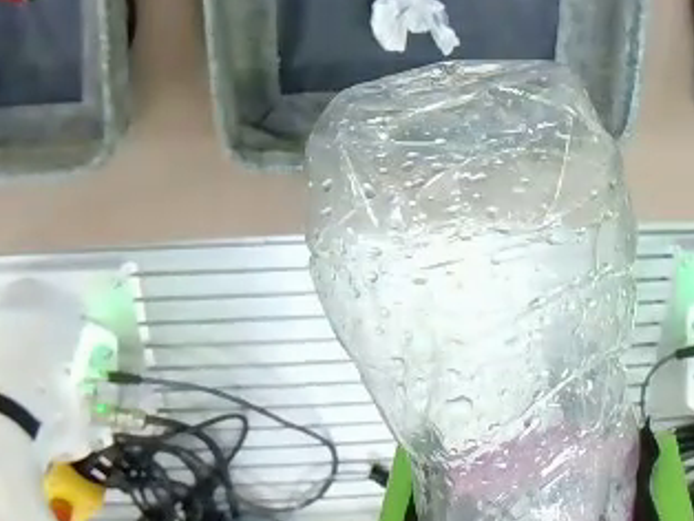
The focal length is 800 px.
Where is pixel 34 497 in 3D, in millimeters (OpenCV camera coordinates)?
(-265, 192, 614)

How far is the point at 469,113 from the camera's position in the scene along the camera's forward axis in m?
0.109

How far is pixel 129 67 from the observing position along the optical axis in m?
0.577

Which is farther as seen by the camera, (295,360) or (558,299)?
(295,360)

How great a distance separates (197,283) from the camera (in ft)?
2.744

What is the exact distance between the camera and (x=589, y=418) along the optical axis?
10.5cm

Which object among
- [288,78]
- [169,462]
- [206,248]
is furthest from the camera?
[169,462]

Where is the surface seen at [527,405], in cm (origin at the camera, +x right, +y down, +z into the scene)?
(2.3, 1.9, 10.2)

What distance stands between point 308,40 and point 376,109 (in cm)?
47.3

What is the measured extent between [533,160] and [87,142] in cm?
53.2

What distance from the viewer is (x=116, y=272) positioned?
2.676ft

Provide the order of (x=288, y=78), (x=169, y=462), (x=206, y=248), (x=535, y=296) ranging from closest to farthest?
(x=535, y=296) → (x=288, y=78) → (x=206, y=248) → (x=169, y=462)

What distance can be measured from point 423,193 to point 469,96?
20mm

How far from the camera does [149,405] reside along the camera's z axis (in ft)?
2.906

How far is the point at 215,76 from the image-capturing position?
501 millimetres

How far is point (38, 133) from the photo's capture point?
0.590m

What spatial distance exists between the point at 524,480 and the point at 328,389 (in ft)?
2.650

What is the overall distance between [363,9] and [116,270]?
40.5 cm

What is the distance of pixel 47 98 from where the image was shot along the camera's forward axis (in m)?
0.581

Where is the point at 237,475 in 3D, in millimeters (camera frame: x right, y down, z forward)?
(-141, 263, 966)

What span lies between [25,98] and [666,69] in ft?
1.638

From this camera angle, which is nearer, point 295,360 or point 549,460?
point 549,460

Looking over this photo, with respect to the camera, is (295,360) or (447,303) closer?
(447,303)
